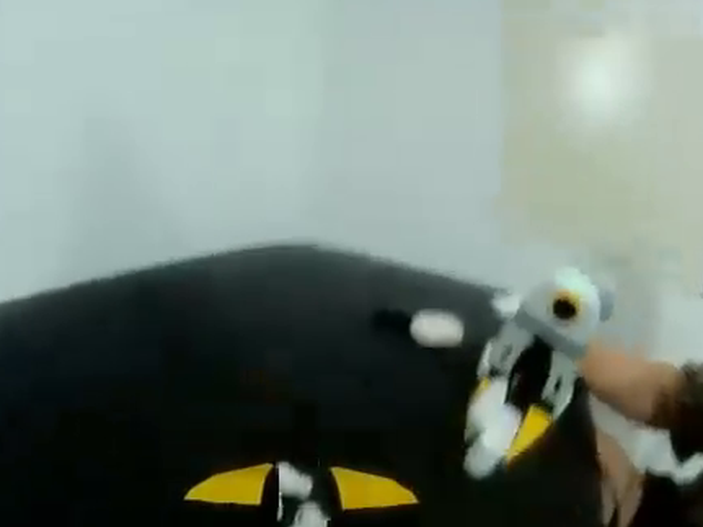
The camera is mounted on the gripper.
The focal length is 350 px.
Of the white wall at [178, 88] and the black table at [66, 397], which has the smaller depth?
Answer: black table
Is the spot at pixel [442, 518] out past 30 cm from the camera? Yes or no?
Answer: No.
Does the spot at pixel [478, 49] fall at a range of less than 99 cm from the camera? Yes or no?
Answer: Yes.
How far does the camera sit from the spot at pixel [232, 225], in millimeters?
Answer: 746
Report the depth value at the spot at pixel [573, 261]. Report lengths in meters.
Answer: 0.664
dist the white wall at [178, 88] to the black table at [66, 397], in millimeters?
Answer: 564
